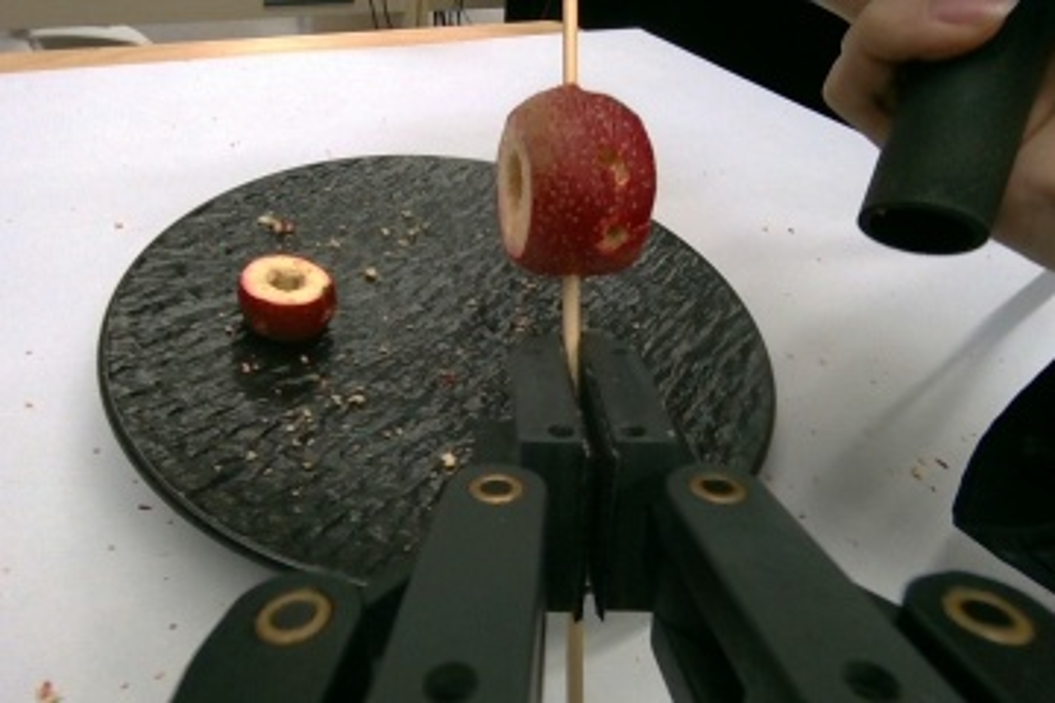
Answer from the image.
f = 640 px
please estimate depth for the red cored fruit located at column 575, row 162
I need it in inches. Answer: approximately 3.2 inches
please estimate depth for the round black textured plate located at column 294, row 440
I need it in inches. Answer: approximately 6.7 inches
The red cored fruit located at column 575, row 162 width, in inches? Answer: approximately 0.9 inches
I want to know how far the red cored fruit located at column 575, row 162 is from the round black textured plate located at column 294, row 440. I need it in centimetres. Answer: approximately 12.2 centimetres
